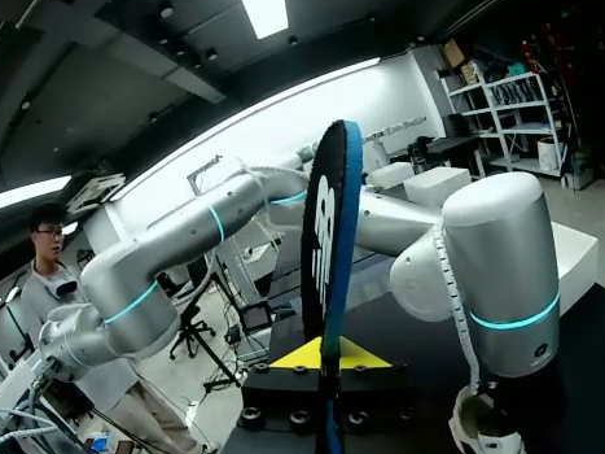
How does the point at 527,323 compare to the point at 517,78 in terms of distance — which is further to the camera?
the point at 517,78

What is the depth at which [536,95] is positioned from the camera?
78.78 inches

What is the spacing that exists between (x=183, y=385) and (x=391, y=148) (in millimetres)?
4671

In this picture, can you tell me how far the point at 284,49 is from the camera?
4.195 metres

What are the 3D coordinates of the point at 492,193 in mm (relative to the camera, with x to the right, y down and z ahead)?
(143, -27, 169)

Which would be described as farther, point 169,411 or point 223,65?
point 223,65

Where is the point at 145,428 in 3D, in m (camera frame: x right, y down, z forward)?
(-0.803, 0.950, 0.886)

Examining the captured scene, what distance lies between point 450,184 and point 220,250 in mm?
1733

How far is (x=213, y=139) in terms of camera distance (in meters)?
4.654

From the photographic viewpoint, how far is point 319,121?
177.53 inches

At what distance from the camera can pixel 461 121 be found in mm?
3676

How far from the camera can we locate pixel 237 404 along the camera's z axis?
167.8cm

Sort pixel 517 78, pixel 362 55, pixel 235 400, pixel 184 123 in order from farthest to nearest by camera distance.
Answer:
1. pixel 184 123
2. pixel 362 55
3. pixel 517 78
4. pixel 235 400

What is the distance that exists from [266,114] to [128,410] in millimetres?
4629

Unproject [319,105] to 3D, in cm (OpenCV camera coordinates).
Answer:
(25.6, -213.7, 446.5)

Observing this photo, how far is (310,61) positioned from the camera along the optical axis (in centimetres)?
424.6

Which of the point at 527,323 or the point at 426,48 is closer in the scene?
the point at 527,323

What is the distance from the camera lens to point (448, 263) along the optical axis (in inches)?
8.36

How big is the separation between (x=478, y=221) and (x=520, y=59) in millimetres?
3450

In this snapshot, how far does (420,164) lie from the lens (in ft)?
11.159

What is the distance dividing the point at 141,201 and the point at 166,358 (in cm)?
337.2

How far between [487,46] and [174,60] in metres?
3.678

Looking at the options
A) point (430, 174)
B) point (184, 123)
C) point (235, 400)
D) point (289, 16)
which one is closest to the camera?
point (430, 174)
